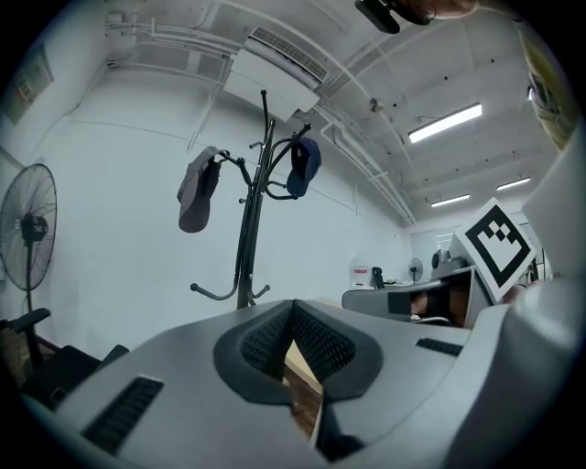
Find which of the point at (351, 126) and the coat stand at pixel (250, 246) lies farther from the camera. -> the point at (351, 126)
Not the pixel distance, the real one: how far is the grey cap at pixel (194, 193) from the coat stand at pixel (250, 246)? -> 0.21 m
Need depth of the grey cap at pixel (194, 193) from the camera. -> 0.31 m
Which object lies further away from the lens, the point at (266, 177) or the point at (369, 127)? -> the point at (369, 127)
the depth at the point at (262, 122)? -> 1.58 m
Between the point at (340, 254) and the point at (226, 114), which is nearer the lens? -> the point at (226, 114)
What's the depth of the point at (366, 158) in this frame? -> 2.09 m
